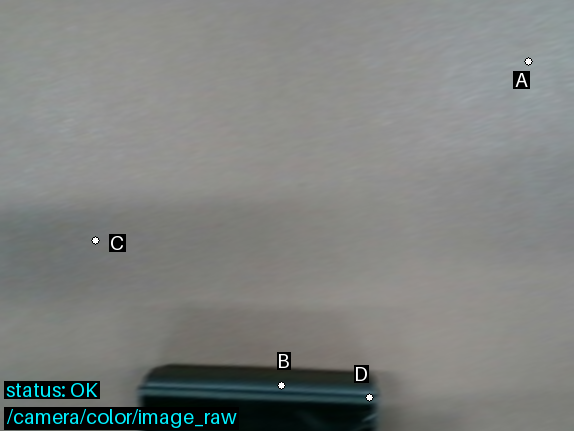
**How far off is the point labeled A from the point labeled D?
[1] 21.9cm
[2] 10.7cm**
[2]

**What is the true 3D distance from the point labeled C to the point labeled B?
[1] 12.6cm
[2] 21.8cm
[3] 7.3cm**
[3]

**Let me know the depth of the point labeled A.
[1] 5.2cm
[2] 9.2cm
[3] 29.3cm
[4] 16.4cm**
[4]

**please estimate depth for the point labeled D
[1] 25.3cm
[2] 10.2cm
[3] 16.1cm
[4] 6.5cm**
[3]

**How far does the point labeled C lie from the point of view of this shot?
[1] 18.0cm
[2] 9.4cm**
[1]

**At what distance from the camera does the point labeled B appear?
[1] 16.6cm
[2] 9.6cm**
[1]

